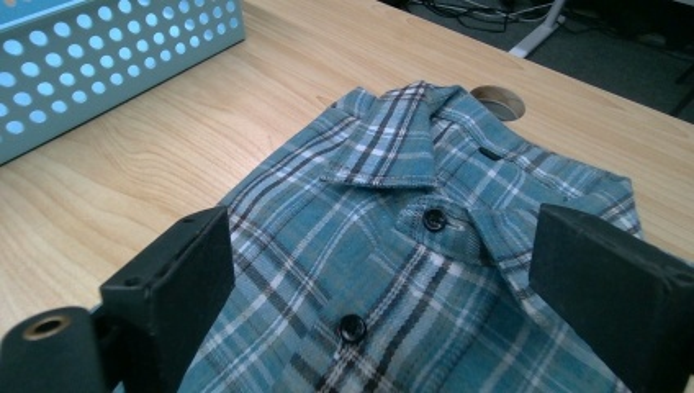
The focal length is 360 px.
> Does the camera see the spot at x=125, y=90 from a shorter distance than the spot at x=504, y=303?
no
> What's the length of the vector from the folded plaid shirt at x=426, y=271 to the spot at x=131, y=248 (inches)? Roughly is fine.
7
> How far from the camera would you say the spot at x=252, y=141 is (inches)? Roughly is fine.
11
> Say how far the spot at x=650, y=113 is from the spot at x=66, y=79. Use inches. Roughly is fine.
19
